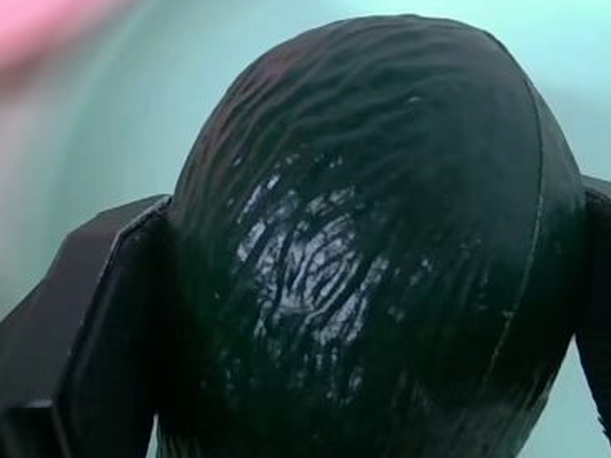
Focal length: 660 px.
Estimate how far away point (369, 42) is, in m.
0.084
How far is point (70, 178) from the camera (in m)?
0.154
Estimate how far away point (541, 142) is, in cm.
7.8
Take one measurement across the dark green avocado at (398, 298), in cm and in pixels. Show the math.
Real size: about 4.7 cm
Edge pixels: (180, 286), (578, 308)
Size in pixels = sqrt((578 - 180)^2 + (308 - 286)^2) = 399 px
